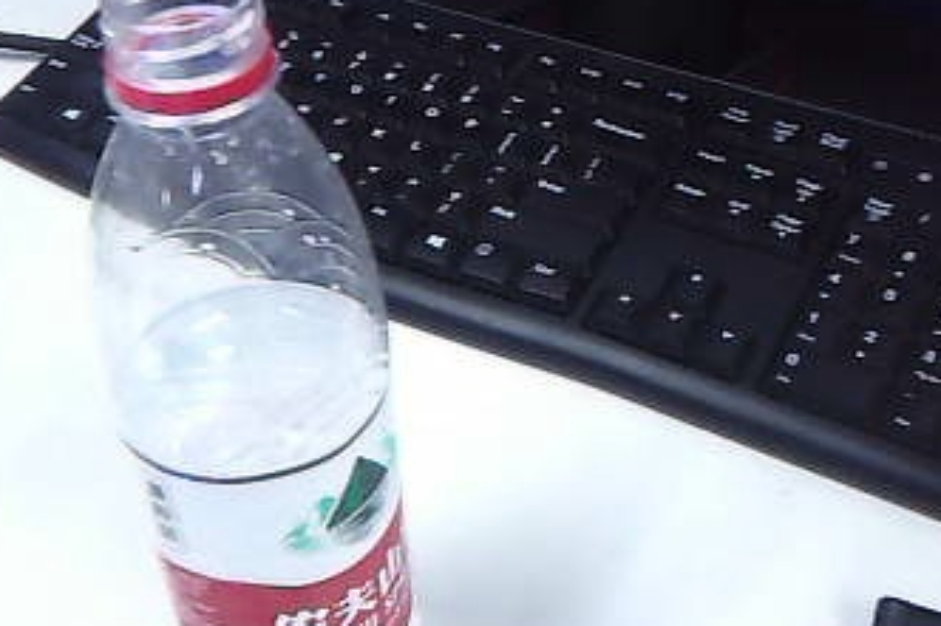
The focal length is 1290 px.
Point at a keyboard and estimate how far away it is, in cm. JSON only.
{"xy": [854, 296], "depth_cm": 44.3}
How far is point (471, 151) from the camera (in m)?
0.514
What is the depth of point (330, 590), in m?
0.304
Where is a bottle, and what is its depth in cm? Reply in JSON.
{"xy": [236, 281], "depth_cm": 25.0}
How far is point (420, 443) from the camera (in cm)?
44.0
